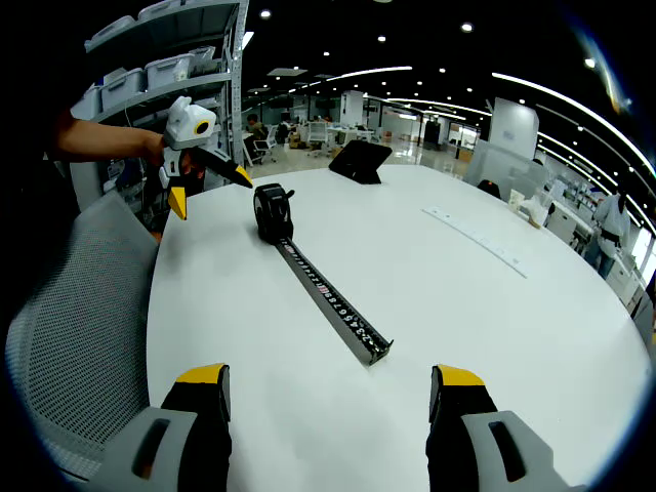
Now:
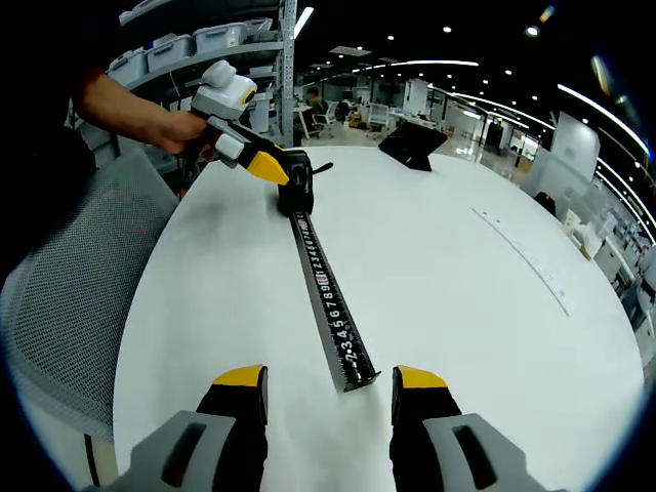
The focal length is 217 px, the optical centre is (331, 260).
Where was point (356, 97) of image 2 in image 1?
[293, 118]
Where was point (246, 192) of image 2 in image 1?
[225, 226]
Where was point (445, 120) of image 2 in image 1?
[382, 127]
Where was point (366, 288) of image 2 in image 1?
[356, 289]
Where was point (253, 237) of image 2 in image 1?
[246, 265]
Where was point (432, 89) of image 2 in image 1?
[367, 98]
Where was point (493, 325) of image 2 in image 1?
[462, 296]
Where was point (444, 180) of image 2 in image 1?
[394, 189]
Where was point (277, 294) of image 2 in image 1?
[287, 308]
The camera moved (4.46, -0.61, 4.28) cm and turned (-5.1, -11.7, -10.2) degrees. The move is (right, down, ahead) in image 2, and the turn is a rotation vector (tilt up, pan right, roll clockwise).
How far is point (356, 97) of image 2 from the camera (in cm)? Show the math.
Same point in image 1: (293, 118)
Lens distortion: too large to triangulate
Estimated depth ≈ 440.6 cm
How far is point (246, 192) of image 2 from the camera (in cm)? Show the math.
Same point in image 1: (225, 226)
Lens distortion: too large to triangulate
Estimated depth ≈ 36.8 cm
